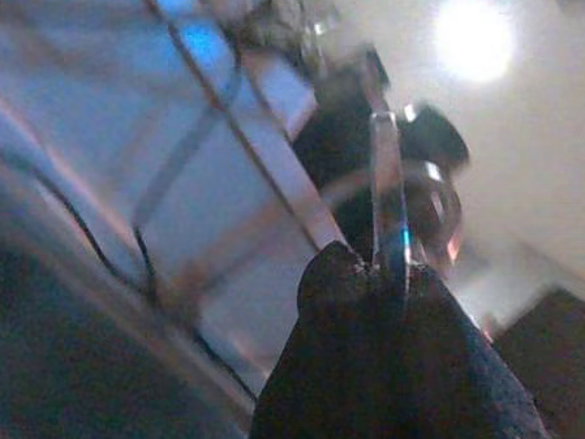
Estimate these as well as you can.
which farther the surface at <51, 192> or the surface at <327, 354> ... the surface at <51, 192>
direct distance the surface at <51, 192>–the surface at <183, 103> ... 14.9cm
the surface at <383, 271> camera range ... 8.1cm
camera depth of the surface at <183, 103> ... 50.8cm
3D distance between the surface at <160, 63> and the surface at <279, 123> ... 12.2cm
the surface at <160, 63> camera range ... 48.5cm
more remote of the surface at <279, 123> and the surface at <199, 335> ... the surface at <199, 335>
